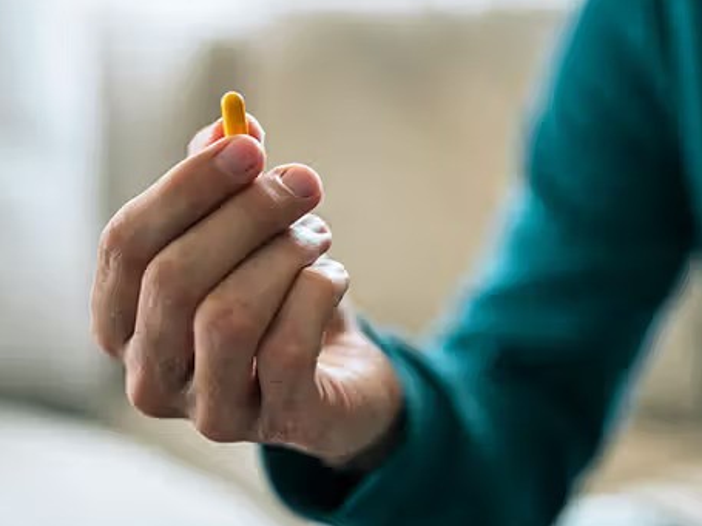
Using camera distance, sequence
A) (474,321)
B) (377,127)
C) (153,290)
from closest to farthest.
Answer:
(153,290), (474,321), (377,127)

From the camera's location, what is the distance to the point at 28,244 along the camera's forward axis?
1621 mm

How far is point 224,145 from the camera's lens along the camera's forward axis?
60 centimetres

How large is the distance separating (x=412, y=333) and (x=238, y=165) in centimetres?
106

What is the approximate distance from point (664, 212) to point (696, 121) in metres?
0.09

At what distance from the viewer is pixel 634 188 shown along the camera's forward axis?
106cm

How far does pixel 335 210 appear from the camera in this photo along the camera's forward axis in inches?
60.8

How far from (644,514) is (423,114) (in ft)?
2.32

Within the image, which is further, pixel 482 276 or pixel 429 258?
pixel 429 258

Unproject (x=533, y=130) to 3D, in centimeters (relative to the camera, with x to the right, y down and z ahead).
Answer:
(13, -9, 111)

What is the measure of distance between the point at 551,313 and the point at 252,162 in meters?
0.47

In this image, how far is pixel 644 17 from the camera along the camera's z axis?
104 centimetres

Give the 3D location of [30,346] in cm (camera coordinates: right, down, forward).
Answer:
(-33, 9, 164)

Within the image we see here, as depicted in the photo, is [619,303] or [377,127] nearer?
[619,303]

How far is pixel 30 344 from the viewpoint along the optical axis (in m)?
1.64

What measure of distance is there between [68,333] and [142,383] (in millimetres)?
1020

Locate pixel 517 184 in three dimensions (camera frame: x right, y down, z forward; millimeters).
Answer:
(172, -81, 1620)

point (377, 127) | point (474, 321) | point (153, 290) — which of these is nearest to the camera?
point (153, 290)

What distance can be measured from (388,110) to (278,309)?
1.03m

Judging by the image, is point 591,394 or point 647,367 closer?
point 591,394

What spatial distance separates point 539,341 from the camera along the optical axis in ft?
3.35

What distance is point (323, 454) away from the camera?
0.77 m

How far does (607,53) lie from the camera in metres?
1.06
